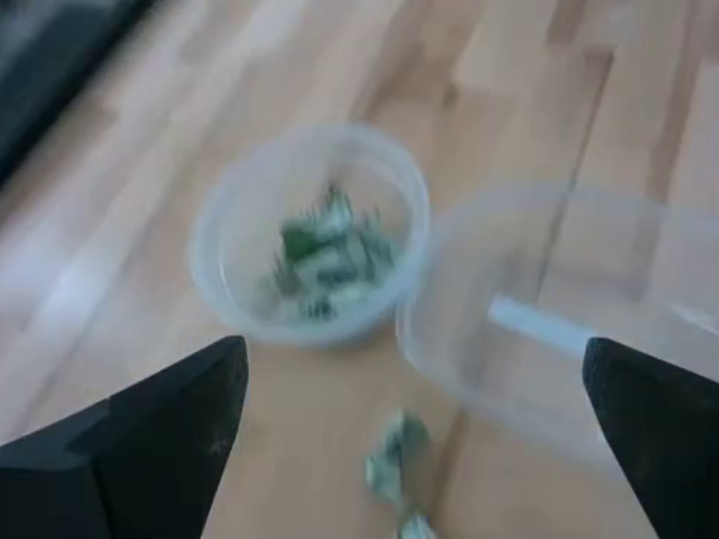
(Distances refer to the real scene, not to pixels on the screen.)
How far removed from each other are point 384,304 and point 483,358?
69 millimetres

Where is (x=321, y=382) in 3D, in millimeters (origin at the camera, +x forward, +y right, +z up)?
(272, -21, -63)

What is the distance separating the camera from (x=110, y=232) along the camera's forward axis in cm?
36.1

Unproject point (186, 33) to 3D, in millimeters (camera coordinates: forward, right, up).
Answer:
(463, -163, 223)

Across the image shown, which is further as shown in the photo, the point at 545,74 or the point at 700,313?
the point at 545,74

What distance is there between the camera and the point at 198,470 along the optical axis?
3.32 inches

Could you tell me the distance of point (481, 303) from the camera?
0.886 ft

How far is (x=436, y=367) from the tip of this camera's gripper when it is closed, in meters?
0.158

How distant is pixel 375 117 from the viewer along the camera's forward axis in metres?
0.351

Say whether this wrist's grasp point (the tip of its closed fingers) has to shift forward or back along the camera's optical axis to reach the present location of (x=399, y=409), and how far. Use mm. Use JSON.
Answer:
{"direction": "forward", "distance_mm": 146}

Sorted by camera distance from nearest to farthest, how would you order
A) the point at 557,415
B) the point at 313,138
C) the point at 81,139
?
the point at 557,415 → the point at 313,138 → the point at 81,139

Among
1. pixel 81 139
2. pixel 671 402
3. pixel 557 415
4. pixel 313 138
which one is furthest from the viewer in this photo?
pixel 81 139

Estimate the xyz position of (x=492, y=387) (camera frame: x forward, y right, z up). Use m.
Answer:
(0.250, 0.069, -0.061)

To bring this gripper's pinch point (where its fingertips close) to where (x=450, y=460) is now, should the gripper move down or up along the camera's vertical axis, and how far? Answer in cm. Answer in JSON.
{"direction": "down", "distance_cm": 7.6}

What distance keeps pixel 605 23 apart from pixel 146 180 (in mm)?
361

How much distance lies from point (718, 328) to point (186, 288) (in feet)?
1.013

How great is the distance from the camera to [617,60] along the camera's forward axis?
1.079 ft

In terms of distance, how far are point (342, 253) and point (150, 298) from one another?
0.145 m

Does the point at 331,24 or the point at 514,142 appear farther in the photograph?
the point at 331,24

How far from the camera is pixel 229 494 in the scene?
254mm

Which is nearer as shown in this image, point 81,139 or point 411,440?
point 411,440

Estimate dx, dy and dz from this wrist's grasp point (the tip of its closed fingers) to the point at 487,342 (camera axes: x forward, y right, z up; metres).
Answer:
(0.151, 0.056, -0.019)

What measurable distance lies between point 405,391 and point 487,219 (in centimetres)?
11.4

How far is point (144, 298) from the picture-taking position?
1.080ft

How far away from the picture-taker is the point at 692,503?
0.074 m

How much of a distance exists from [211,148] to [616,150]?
0.287m

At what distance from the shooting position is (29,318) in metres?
0.345
